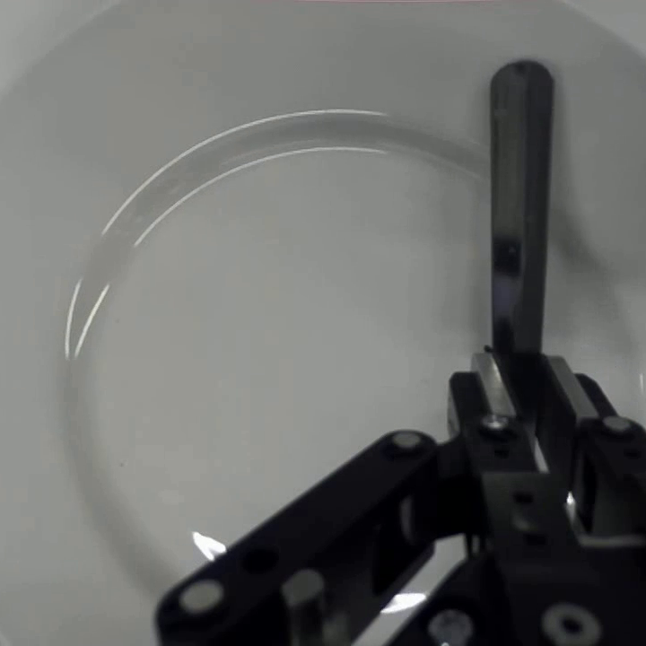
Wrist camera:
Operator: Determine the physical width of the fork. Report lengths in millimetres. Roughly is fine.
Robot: Roughly 16 millimeters.
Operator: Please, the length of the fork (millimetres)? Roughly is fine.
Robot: Roughly 78 millimeters.
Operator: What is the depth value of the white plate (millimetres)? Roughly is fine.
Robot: Roughly 192 millimeters.
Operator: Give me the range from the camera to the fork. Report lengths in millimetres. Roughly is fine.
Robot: Roughly 168 millimeters.
